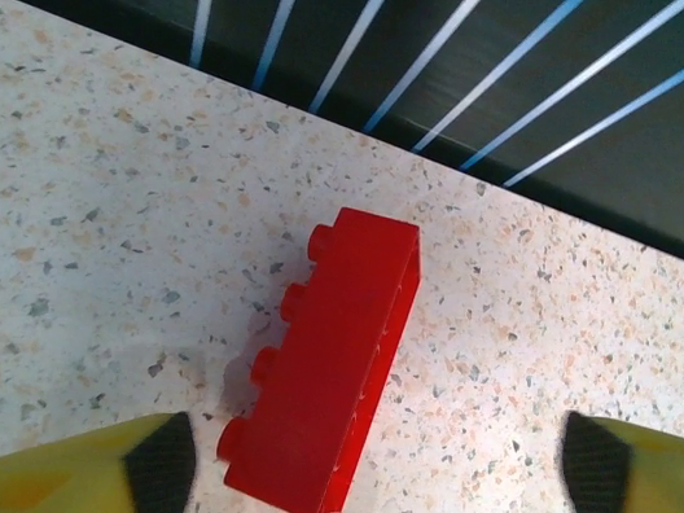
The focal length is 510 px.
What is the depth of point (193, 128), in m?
0.14
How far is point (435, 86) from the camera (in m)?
0.14
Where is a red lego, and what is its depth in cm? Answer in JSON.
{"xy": [327, 360], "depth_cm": 10.1}
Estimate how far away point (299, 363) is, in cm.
10.2
